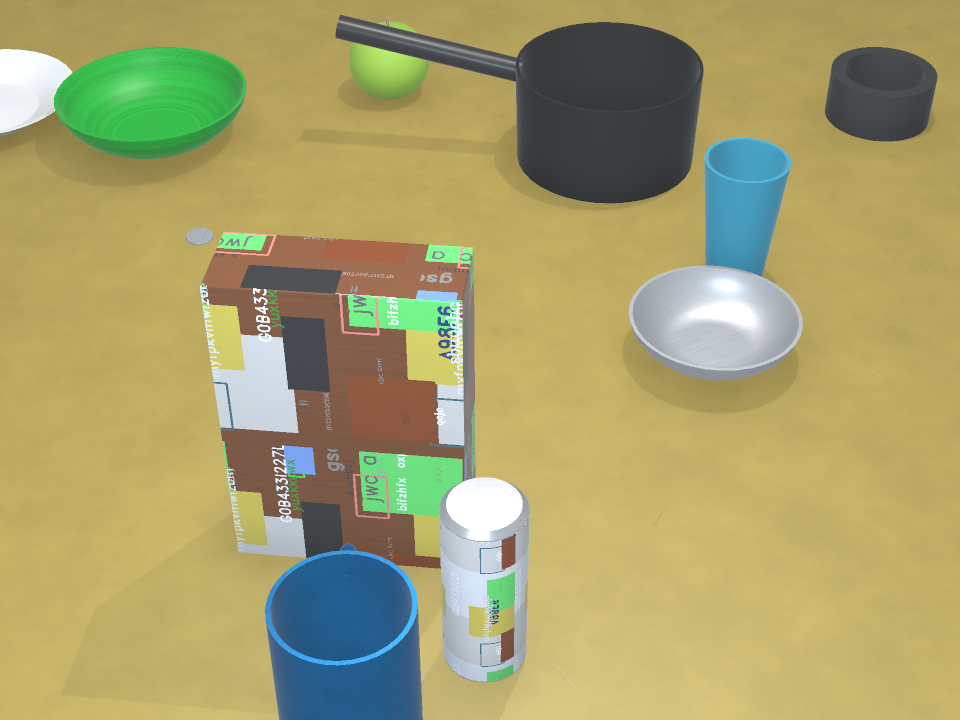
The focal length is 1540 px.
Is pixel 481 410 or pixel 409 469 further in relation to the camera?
pixel 481 410

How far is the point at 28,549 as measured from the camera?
3.478ft

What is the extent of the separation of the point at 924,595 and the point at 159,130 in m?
0.850

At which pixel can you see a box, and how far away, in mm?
[342,390], 953 mm

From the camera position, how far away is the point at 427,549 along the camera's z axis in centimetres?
103.3

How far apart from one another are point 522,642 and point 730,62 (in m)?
0.833

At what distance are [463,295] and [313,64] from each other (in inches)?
29.88

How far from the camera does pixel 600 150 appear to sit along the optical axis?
1356mm

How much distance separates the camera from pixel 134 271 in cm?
131.3

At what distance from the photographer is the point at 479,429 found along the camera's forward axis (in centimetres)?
115.5

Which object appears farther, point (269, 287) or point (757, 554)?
point (757, 554)

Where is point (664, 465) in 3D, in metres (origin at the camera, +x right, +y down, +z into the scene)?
(0.134, 0.077, 1.123)

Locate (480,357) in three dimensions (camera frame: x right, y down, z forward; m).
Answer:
(0.000, -0.002, 1.221)

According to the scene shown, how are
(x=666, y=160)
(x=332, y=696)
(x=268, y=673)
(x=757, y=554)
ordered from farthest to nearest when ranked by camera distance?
1. (x=666, y=160)
2. (x=757, y=554)
3. (x=268, y=673)
4. (x=332, y=696)

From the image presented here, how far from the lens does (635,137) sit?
53.13 inches

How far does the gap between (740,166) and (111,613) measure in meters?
0.623

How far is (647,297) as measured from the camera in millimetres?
1241

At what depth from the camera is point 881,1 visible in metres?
1.705
